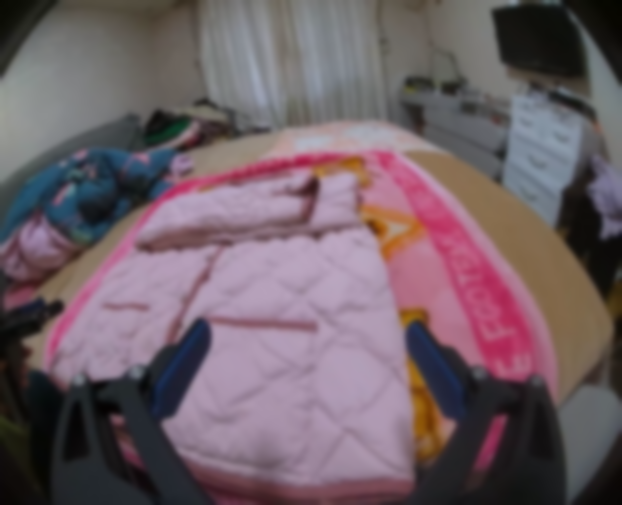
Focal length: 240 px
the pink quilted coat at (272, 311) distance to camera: 0.269 m
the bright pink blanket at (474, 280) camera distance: 0.285 m
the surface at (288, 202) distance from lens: 0.408 m
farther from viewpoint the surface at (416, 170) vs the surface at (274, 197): the surface at (416, 170)
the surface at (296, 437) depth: 0.150 m
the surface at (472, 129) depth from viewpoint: 1.211 m
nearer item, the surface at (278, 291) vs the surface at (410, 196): the surface at (278, 291)
